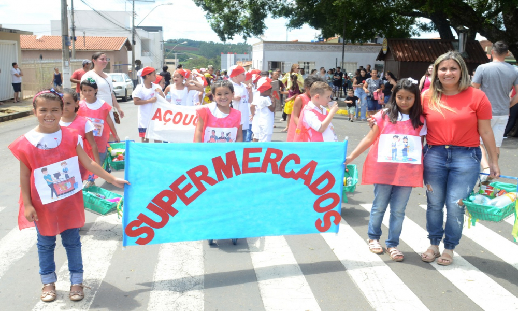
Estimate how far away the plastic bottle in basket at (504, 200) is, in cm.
454.7
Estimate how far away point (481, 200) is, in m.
4.664
